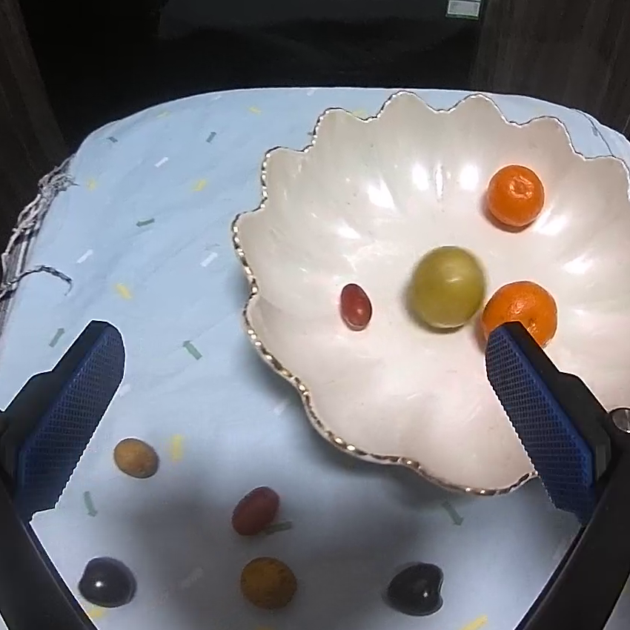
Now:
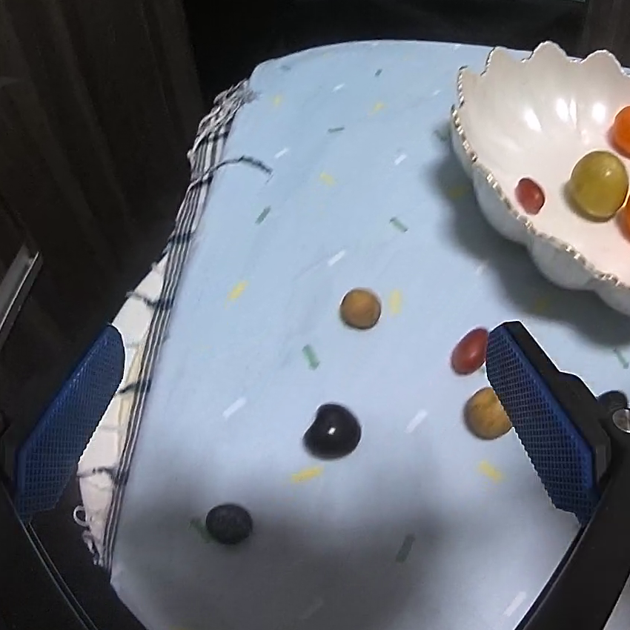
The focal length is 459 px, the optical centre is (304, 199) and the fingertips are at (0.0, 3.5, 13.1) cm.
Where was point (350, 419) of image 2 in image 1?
[123, 574]
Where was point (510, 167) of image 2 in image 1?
[339, 263]
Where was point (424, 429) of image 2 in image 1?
[199, 588]
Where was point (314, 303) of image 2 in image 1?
[94, 445]
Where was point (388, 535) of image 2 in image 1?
out of view
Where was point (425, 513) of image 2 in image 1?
out of view
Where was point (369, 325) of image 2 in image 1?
[146, 474]
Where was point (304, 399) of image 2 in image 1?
[79, 548]
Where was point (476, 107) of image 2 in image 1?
[294, 194]
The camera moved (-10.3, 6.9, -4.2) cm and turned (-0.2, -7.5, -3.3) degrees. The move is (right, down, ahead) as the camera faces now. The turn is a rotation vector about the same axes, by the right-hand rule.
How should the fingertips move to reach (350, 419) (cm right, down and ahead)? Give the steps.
Same point in image 1: (123, 574)
Lens distortion: too large to triangulate
Depth by eye ≈ 20.0 cm
Right of the camera ≈ 2.2 cm
Down from the camera ≈ 10.5 cm
Offset = (right, down, depth) - fingertips = (2.2, 10.5, 20.0) - (0.0, 3.5, 13.1) = (2.2, 7.0, 6.9) cm
Would the fingertips close on that exact spot? no
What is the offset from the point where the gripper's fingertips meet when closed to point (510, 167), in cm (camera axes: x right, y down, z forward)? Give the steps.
Same point in image 1: (339, 263)
Lens distortion: too large to triangulate
Depth by eye ≈ 33.6 cm
Right of the camera ≈ 16.3 cm
Down from the camera ≈ -2.6 cm
Offset = (right, down, depth) - fingertips = (16.3, -2.6, 33.6) - (0.0, 3.5, 13.1) = (16.3, -6.1, 20.5) cm
Would the fingertips close on that exact spot? no
